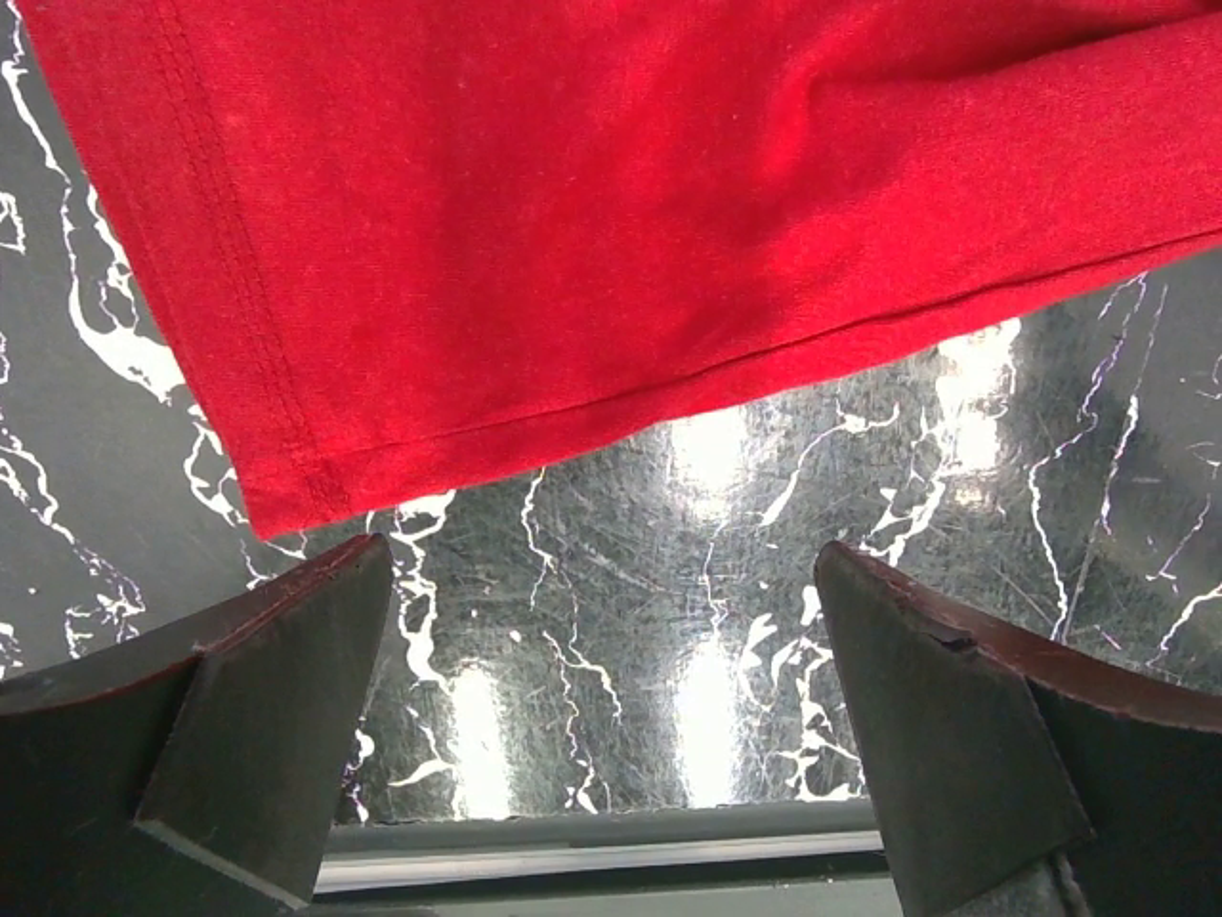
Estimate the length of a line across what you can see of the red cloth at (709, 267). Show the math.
Physical size ≈ 25.0 cm
Opposite edges: (134, 267), (1142, 267)
Size in pixels = 1142 - 134 = 1008 px
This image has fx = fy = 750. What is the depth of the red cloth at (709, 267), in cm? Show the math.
Distance from the camera = focal length · physical size / size in pixels = 750 · 25.0 / 1008 = 18.6 cm
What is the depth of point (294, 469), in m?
0.198
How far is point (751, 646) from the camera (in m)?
0.239
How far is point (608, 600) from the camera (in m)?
0.230
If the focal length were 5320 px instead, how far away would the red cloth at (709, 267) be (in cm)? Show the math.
Distance from the camera = focal length · physical size / size in pixels = 5320 · 25.0 / 1008 = 131.9 cm
